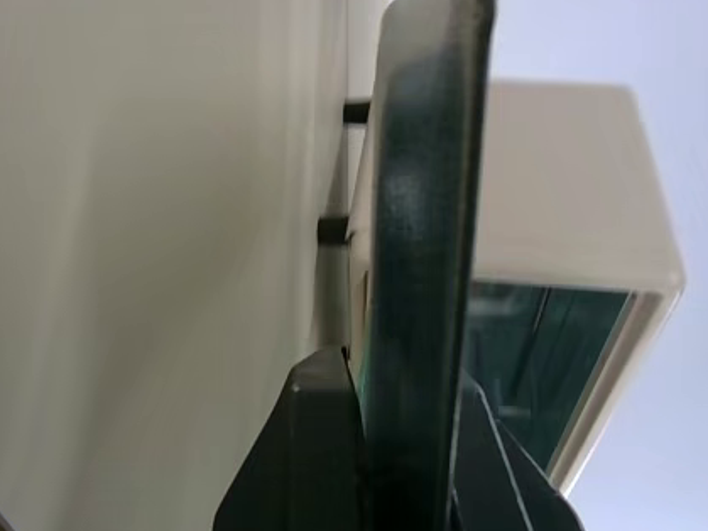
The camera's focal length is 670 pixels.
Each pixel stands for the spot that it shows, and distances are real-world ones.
Straight-line distance, point (36,491) to point (316,398): 4.3 cm.
From where the picture was taken, point (36,491) is about 8.5 cm away.
The distance from point (259,455) to point (468,528) is 2.4 cm.
The distance from the camera to point (316,398) is 7.4 cm.
The segment joining point (337,430) and point (470,486) has a length of 1.5 cm.
The camera is separated from point (360,476) by 6.4 cm.
The estimated depth of point (468,528) from the camera is 6.0 cm.
